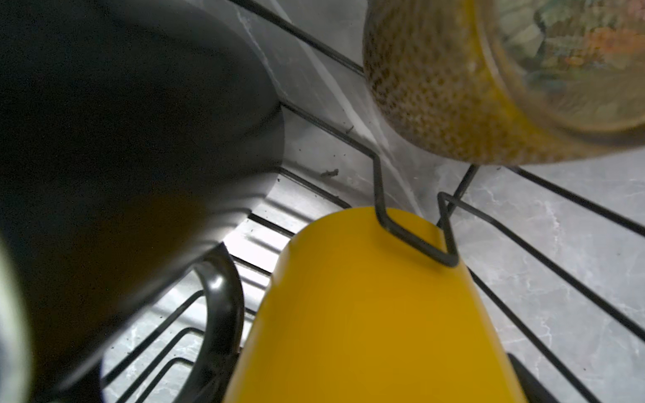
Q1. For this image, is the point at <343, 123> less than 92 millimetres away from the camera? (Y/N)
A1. N

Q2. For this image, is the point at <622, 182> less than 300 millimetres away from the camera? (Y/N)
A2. Y

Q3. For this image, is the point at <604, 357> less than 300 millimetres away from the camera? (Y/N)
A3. Y

